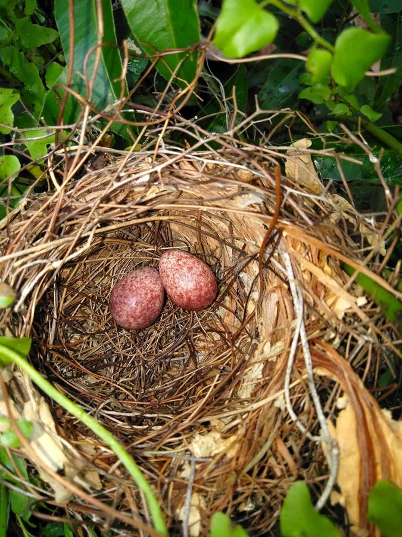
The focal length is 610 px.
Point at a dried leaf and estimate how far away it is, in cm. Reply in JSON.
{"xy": [302, 166], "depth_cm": 22.7}
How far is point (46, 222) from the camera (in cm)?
22.8
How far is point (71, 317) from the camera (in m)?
0.274
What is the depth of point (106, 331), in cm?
28.6
